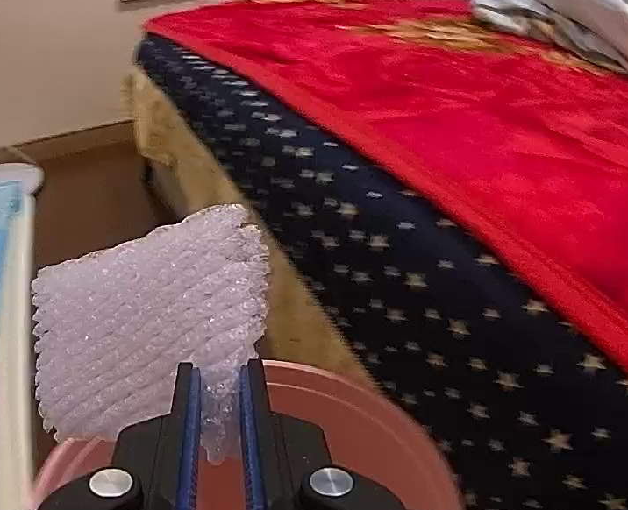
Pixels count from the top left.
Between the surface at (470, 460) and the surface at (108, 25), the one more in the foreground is the surface at (470, 460).
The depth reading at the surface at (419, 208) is 31.1 cm.
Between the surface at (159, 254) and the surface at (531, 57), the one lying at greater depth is the surface at (531, 57).
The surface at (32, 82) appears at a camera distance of 142.4 cm.
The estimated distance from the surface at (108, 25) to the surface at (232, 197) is 124.1 cm.
